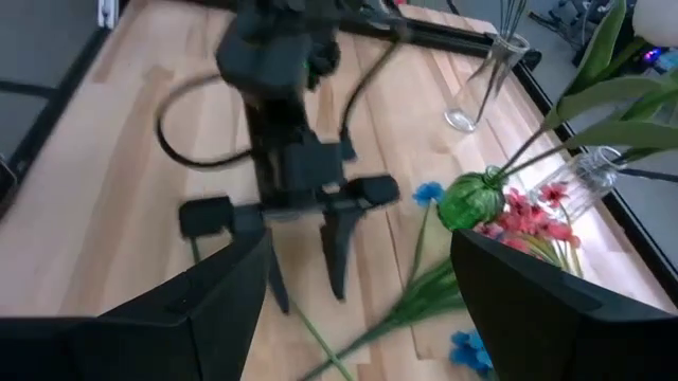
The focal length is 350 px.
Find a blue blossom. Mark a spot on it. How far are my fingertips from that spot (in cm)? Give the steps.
Where the fingertips would meet: pixel (370, 245), depth: about 10.9 cm
Blue blossom: pixel (429, 192), depth: about 39.9 cm
Ahead = object depth - fingertip depth = 39.9 - 10.9 = 29.0 cm
Right of the fingertips: about 9.6 cm
Down from the fingertips: about -1.3 cm
Distance = sqrt(ahead^2 + right^2 + down^2) = sqrt(29.0^2 + 9.6^2 + (-1.3)^2) = 30.6 cm
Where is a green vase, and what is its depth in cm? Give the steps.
Position in the image: (471, 202)
Opposite edges: (438, 211), (501, 188)
Span in pixels = sqrt((501 - 438)^2 + (211 - 188)^2) = 67 px
True span: about 7.4 cm
Distance from the camera = focal length * true span / span in pixels = 350 * 7.4 / 67 = 38.7 cm
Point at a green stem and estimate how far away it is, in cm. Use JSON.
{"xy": [335, 361], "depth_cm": 28.8}
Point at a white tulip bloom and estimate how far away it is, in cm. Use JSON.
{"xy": [650, 25], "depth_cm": 16.0}
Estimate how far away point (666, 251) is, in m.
0.447
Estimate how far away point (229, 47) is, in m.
0.226
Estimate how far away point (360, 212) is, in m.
0.299
